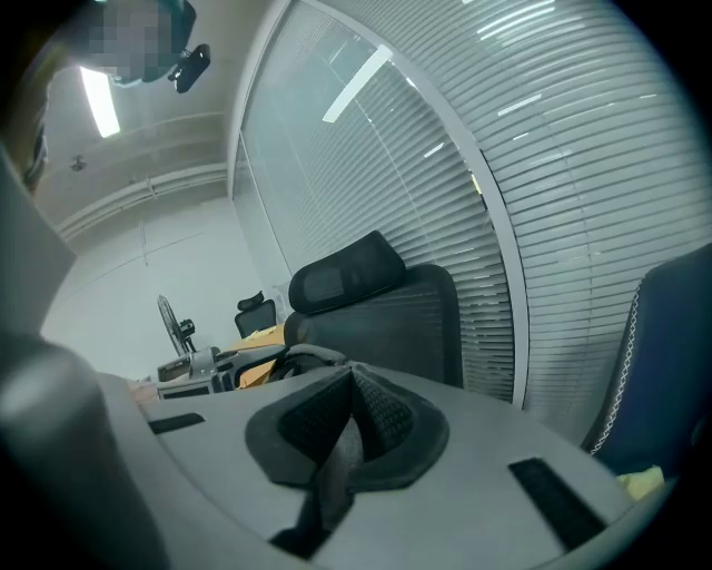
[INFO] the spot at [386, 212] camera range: 45.4 cm
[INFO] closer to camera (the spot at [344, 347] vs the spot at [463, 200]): the spot at [463, 200]
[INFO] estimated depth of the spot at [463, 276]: 37.1 cm
